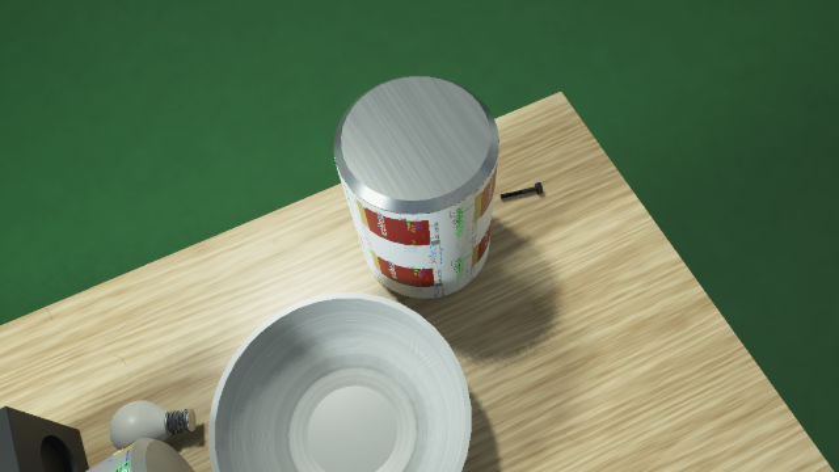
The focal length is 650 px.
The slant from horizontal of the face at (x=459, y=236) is 90°.
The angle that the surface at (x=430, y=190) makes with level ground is 1°.
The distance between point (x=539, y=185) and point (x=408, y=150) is 13.2 cm.
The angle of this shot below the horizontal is 64°.
